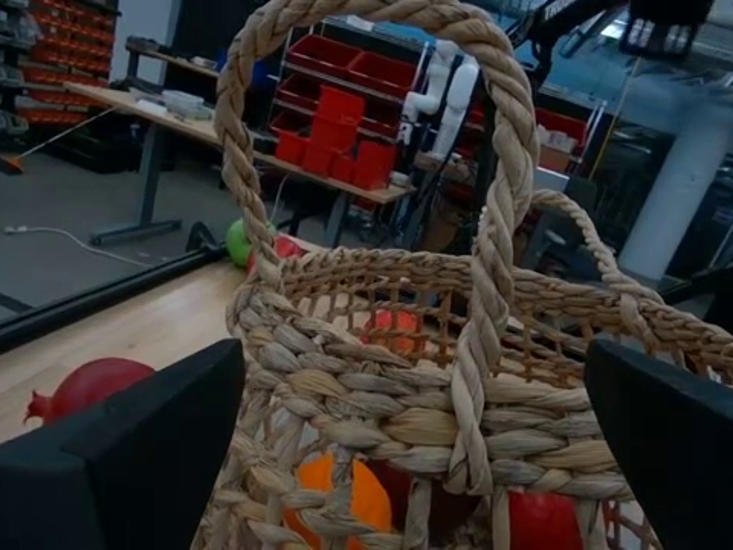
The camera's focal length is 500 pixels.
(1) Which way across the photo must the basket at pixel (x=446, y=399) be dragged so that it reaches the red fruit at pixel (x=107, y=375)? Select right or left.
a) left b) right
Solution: a
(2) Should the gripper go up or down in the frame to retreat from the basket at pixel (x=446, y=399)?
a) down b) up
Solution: b
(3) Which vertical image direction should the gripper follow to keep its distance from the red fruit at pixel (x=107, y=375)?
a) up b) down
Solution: a
